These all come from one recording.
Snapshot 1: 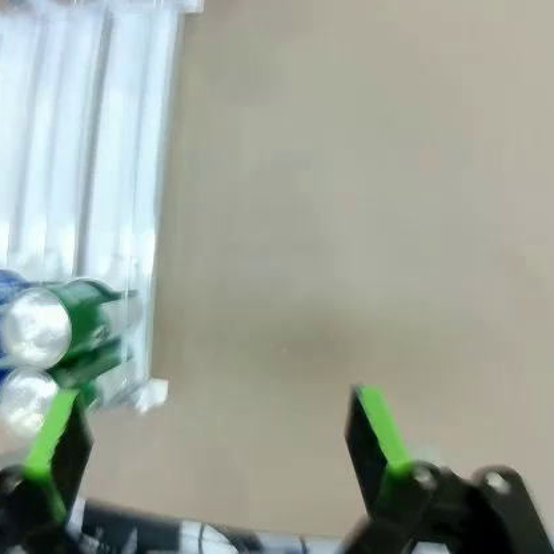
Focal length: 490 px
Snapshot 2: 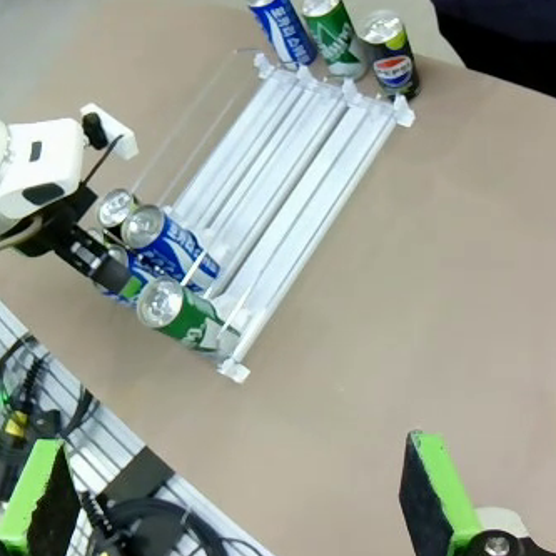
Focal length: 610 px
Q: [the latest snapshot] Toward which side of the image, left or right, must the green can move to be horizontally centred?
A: right
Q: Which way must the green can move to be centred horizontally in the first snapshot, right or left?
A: right
